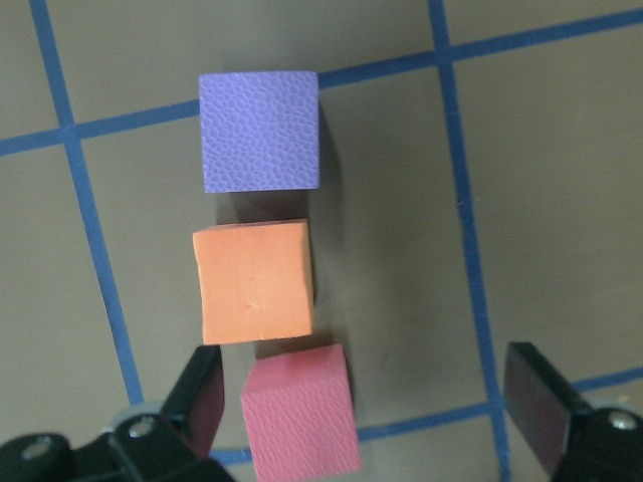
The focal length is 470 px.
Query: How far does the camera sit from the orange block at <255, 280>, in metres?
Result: About 0.247 m.
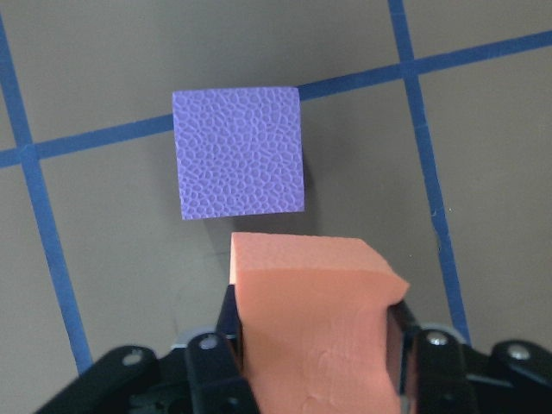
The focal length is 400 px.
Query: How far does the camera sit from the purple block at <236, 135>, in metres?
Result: About 0.189 m.
